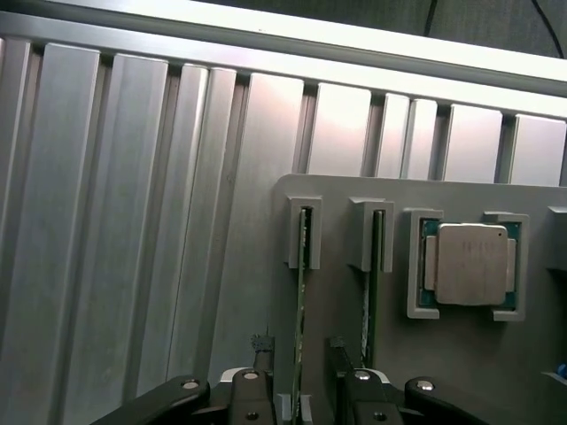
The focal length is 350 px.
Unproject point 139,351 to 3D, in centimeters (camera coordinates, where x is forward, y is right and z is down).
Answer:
(19.6, -8.1, 7.7)

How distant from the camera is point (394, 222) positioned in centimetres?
19.4

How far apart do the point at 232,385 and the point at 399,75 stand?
7.38 inches

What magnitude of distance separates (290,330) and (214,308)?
44 mm

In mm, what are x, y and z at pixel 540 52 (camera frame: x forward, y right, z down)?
(1099, 822, -523)

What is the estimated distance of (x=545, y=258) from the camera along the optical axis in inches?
7.80

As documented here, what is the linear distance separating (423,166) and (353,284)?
80mm

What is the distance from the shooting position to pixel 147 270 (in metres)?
0.196

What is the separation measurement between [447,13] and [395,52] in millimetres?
1132

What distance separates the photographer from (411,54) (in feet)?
0.665

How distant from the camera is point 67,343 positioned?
0.639ft

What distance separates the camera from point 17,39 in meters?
0.195

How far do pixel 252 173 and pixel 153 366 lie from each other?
4.82 inches

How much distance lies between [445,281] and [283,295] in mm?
87

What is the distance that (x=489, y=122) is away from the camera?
0.671ft

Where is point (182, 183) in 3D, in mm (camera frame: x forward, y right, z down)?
(197, -56, -19)

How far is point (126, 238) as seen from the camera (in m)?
0.196

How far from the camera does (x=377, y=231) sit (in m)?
0.168
